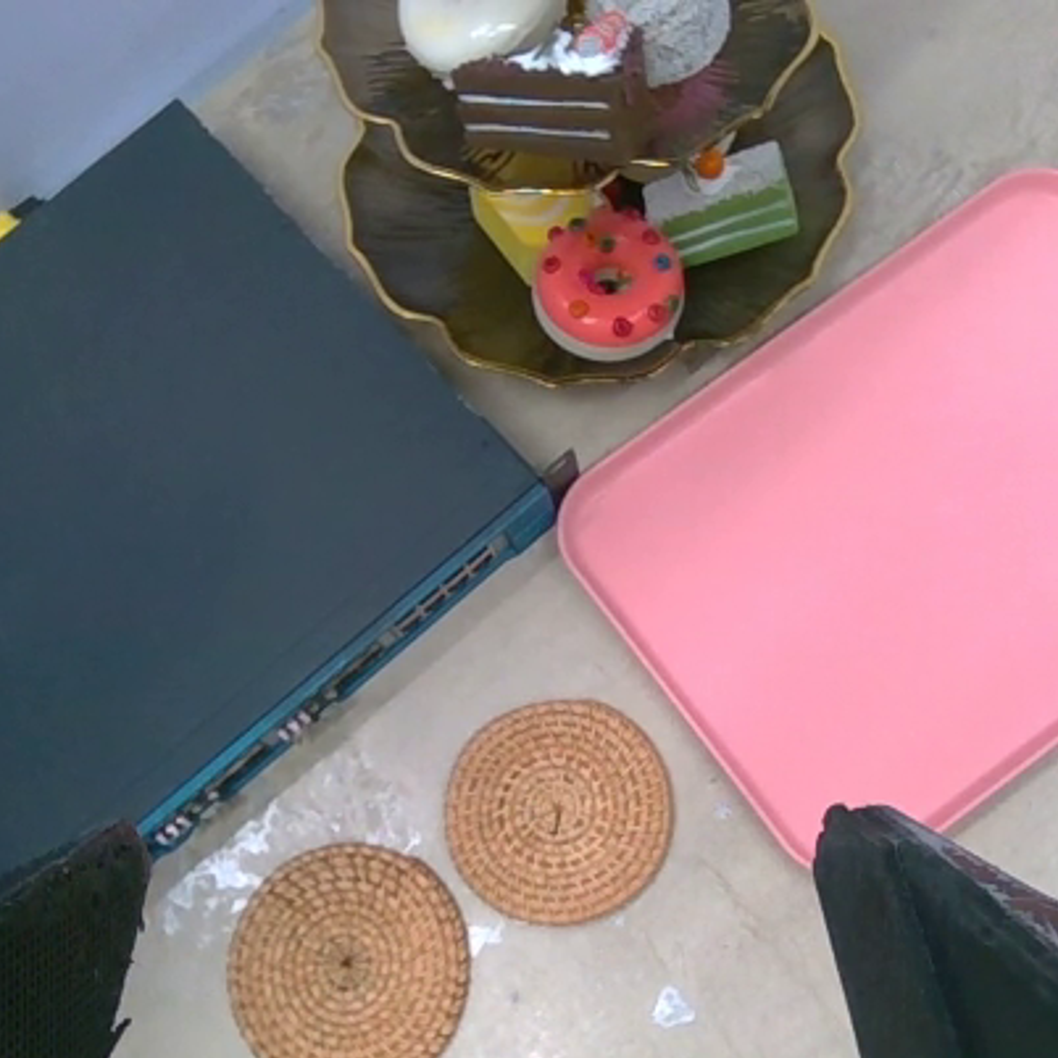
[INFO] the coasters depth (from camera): 49cm
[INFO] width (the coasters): 10cm
